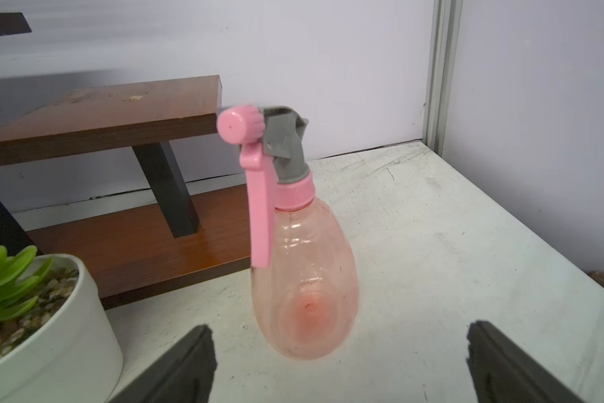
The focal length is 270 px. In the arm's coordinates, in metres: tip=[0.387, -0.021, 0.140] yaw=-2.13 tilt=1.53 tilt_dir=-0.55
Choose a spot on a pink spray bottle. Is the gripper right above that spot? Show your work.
Pink spray bottle: at (304, 282)
Going straight down, the gripper lands: below the picture
Offset right in the picture ≈ -0.027 m
Offset up in the picture ≈ 0.068 m
Picture right, in the arm's axes = (cos(yaw), sin(yaw)) = (cos(-2.13), sin(-2.13)) = (-0.531, -0.848)
Picture up, in the arm's axes = (-sin(yaw), cos(yaw)) = (0.848, -0.531)
Move = offset right × picture right + offset up × picture up = -0.027 × (-0.531, -0.848) + 0.068 × (0.848, -0.531) = (0.072, -0.013) m
New position = tip + move = (0.387, -0.021) + (0.072, -0.013) = (0.459, -0.034) m
Distance to move = √(0.072² + (-0.013)²) = 0.073 m
Lined up (within 0.02 m)? 0.073 ≥ 0.02, so no
